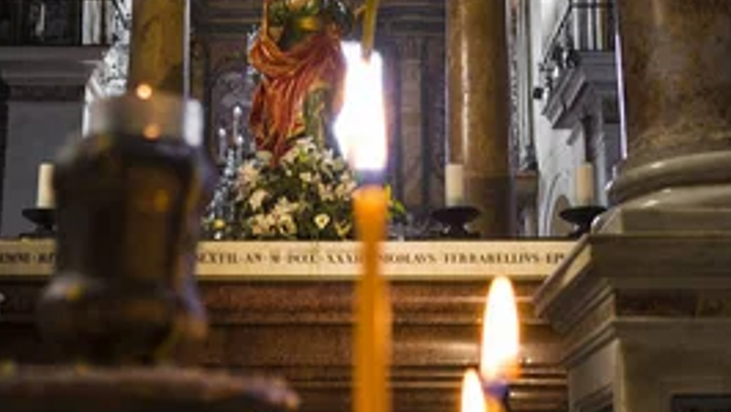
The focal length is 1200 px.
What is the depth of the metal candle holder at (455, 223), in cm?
614.1
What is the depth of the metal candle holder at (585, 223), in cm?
560.9
